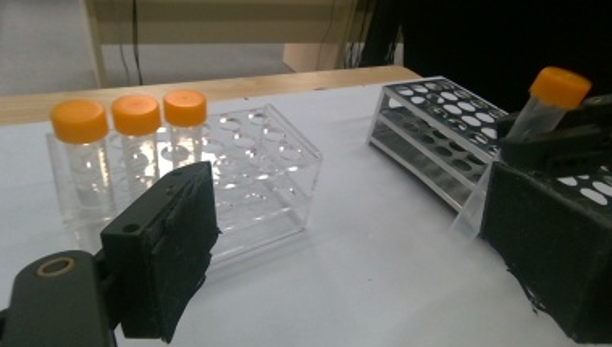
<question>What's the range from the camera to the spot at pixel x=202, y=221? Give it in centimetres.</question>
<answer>8.9</answer>
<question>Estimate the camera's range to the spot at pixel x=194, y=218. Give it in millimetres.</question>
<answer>84</answer>
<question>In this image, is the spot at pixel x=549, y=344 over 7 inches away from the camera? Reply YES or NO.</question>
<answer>YES.</answer>
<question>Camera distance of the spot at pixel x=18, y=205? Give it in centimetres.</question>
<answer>25.5</answer>
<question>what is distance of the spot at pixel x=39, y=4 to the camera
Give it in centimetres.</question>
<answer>255.8</answer>
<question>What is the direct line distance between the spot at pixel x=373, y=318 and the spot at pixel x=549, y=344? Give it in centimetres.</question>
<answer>12.7</answer>
